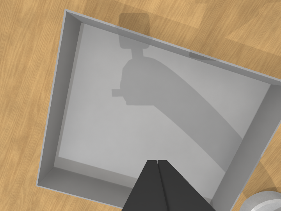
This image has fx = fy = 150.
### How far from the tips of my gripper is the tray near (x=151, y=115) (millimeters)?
123 millimeters

